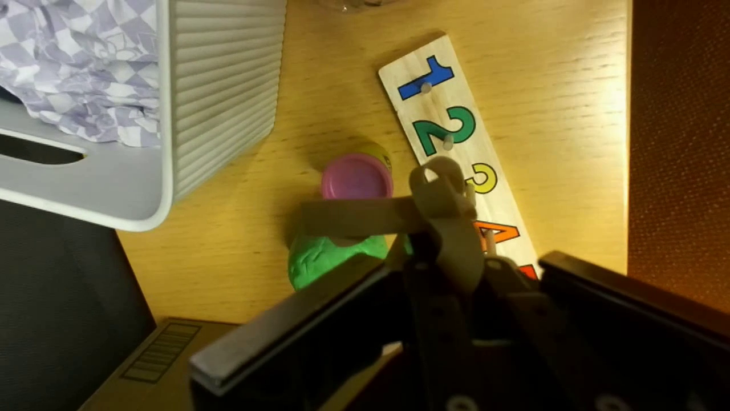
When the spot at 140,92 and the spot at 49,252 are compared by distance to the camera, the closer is the spot at 140,92.
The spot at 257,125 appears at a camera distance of 30.2 centimetres.
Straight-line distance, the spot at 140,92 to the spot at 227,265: 19.1 centimetres.
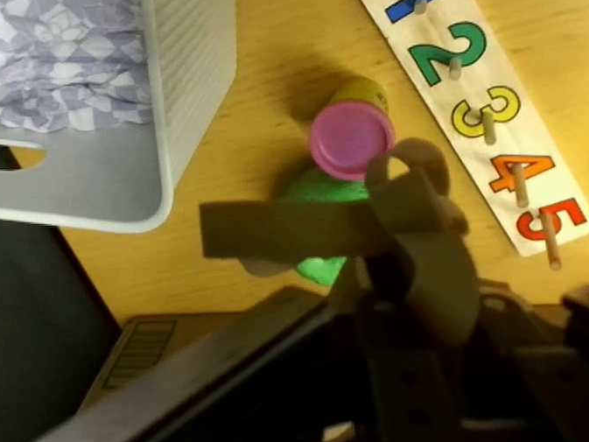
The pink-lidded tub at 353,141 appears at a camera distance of 38.1 centimetres.
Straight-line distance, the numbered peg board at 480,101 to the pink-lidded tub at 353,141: 8.7 centimetres.
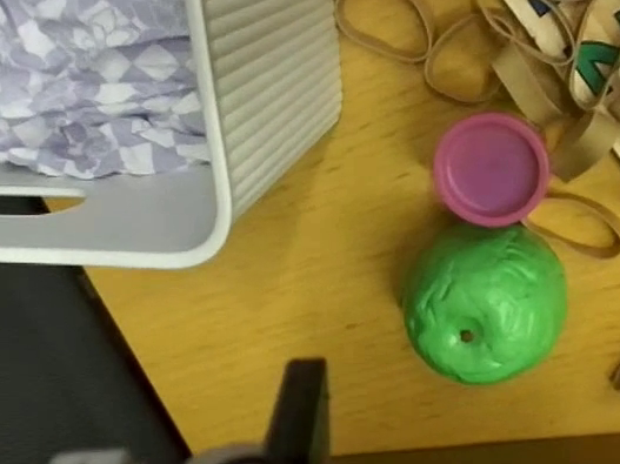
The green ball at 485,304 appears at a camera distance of 38.0 centimetres.
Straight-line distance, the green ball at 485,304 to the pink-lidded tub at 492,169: 6.0 centimetres.
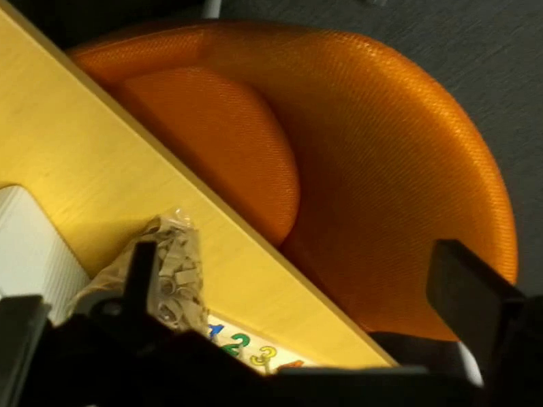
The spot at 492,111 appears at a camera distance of 134.6 centimetres.
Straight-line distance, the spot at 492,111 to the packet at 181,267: 108.7 centimetres.
